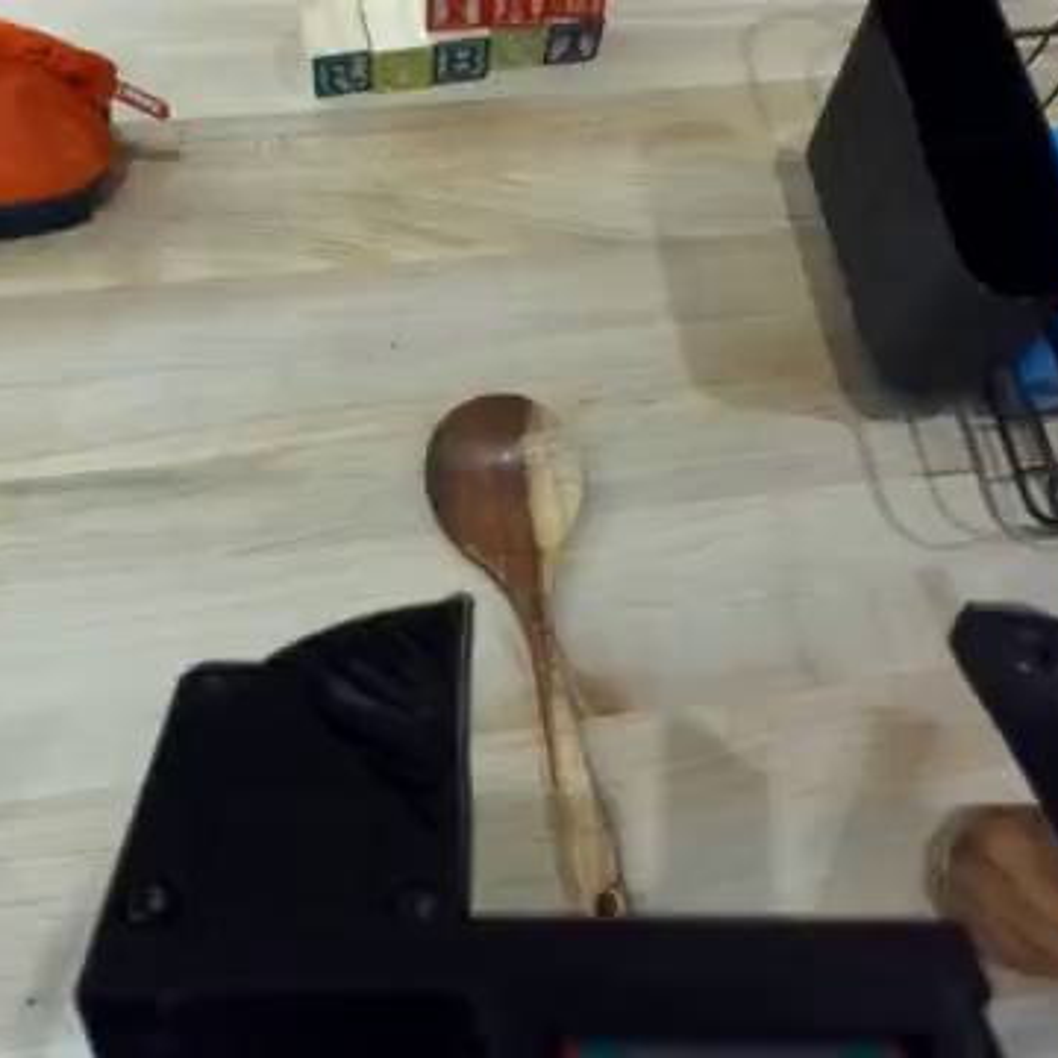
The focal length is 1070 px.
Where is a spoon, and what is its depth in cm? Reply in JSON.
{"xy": [501, 456], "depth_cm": 46.7}
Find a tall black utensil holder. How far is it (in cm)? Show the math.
Pixel: (938, 174)
Edge pixels: (830, 233), (1053, 149)
Apparent size = sqrt((1053 - 830)^2 + (233 - 149)^2) = 238 px
Actual size: about 10.2 cm
Depth = focal length * actual size / apparent size = 1070 * 10.2 / 238 = 45.9 cm
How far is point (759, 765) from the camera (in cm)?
45.7
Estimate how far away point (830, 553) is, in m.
0.488
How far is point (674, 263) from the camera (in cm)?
52.7
